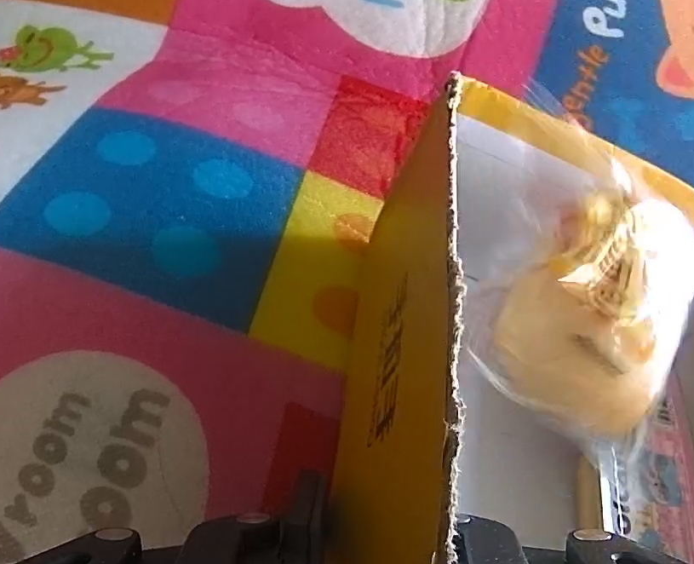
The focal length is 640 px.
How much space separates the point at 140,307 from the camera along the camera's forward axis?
191mm

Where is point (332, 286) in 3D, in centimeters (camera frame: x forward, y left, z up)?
(22.6, 0.5, -0.2)

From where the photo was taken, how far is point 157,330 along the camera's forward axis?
18.8 cm

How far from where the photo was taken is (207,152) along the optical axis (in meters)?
0.256

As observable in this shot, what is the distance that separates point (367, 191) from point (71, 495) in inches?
6.92

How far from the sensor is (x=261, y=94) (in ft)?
0.988

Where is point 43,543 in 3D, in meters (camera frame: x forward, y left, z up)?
(0.133, 0.074, -0.062)

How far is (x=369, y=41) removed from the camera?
332 mm

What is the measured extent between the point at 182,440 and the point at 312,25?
0.246m

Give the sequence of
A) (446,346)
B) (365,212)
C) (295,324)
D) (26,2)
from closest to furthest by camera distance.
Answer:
(446,346)
(295,324)
(365,212)
(26,2)

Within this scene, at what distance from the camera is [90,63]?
0.303m

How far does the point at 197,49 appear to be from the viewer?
12.65 inches

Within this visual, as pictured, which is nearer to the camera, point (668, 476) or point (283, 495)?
point (283, 495)

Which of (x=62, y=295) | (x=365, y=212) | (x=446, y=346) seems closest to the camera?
(x=446, y=346)

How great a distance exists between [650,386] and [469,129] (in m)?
0.098

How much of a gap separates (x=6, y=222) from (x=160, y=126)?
8.5 cm

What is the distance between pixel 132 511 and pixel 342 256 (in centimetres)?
12.5

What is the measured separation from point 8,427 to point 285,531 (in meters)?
0.093

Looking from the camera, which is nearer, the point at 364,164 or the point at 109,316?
the point at 109,316

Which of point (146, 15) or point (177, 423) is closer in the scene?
point (177, 423)

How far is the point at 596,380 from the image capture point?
16.6cm

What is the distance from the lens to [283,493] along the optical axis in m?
0.166

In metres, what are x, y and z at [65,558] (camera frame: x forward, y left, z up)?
(0.077, 0.040, -0.038)
